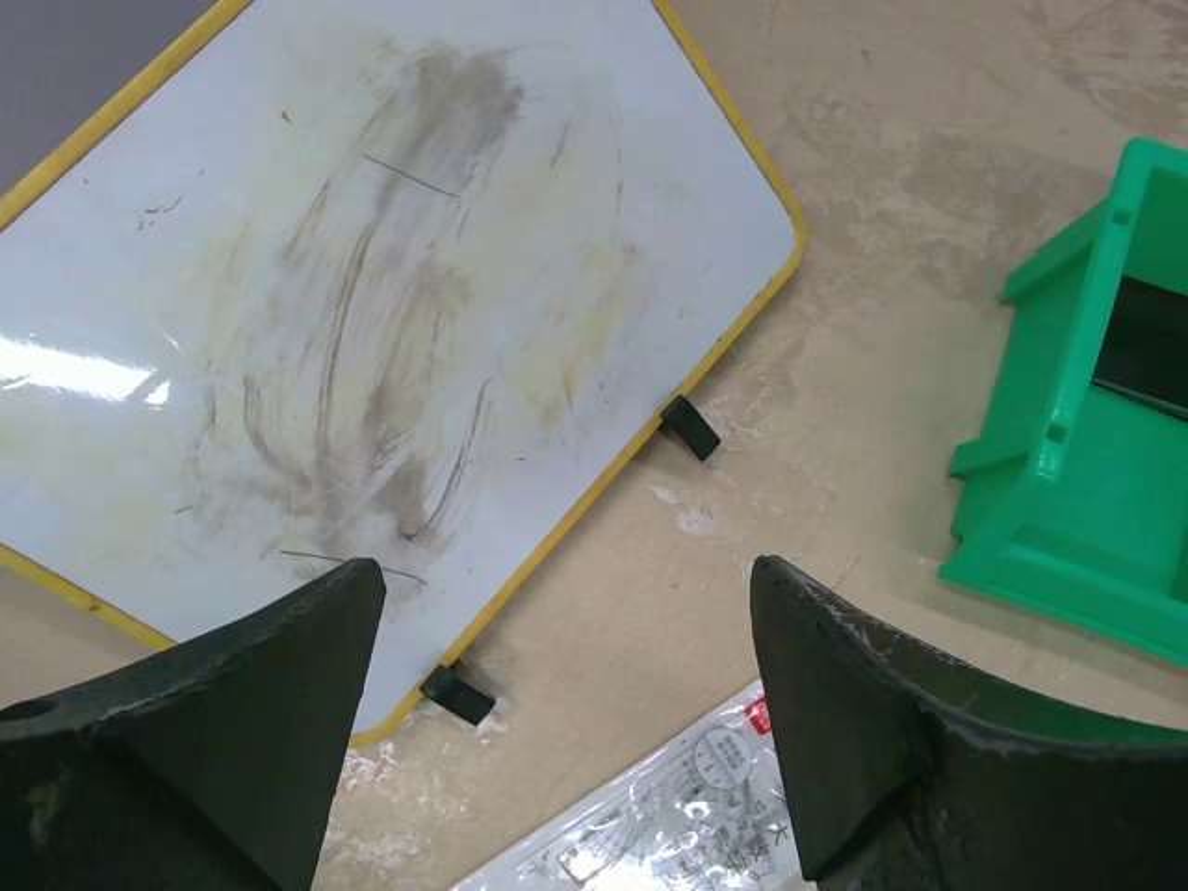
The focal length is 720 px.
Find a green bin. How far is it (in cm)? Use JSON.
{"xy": [1070, 524], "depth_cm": 32.8}
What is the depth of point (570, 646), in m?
0.322
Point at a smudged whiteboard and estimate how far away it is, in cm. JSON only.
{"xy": [377, 286], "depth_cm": 25.2}
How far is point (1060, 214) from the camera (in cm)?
35.3
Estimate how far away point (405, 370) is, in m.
0.263
